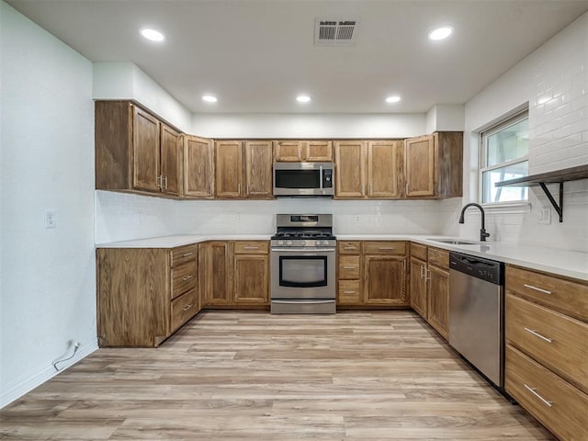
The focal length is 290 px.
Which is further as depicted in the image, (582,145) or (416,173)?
(416,173)

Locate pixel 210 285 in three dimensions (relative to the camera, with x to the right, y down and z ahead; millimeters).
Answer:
(-1023, 797, 3623)

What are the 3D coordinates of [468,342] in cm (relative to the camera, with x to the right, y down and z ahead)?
(131, 91, 221)

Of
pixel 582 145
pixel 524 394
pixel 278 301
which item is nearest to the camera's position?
pixel 524 394

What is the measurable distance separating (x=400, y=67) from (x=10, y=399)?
12.4ft

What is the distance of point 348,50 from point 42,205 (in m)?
2.58

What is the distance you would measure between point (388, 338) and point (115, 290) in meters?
2.53

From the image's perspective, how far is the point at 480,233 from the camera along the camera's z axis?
3.16m

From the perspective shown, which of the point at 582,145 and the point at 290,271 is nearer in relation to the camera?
the point at 582,145

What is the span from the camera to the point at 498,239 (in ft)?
9.59

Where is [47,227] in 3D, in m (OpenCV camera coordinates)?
(-1.79, 0.05, 2.13)

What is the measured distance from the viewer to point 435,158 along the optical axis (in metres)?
3.61

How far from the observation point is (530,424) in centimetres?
164

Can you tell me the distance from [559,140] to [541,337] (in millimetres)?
1529

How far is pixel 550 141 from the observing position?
227cm

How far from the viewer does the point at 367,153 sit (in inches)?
153

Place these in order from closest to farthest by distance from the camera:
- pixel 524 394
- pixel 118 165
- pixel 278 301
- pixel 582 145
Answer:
pixel 524 394 → pixel 582 145 → pixel 118 165 → pixel 278 301

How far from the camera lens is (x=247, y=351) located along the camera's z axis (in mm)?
2555

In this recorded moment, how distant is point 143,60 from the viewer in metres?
2.56

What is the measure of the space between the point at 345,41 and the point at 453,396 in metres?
2.59

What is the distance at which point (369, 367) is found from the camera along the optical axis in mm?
2254

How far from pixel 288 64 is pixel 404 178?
2.14 m

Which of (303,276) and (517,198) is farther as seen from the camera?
(303,276)
